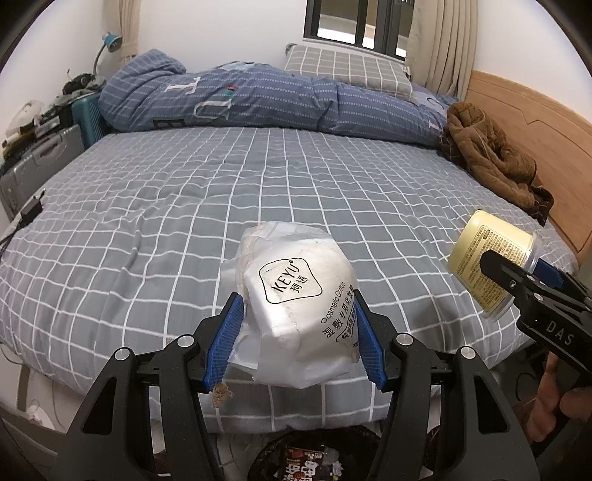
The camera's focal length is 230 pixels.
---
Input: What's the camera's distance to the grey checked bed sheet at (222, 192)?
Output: The camera is 37.5 cm from the grey checked bed sheet at (222, 192).
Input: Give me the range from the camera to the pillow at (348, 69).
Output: Somewhere near 80.4 cm.
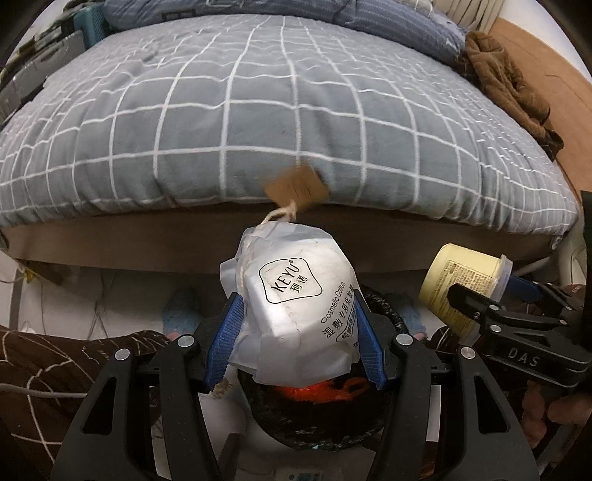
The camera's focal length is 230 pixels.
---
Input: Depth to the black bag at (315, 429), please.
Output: That's 26.4 cm.
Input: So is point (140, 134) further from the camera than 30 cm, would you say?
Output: no
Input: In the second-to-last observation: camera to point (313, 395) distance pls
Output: Roughly 16.6 cm.
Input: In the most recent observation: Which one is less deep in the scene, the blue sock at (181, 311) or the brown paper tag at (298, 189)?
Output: It looks like the brown paper tag is nearer.
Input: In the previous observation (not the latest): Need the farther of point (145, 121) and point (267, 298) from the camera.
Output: Farther: point (145, 121)
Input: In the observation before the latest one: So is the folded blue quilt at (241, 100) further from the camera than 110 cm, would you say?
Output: no
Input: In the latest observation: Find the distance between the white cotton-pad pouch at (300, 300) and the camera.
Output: It's about 9.1 cm away.
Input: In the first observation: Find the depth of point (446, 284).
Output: That's 25.7 cm.
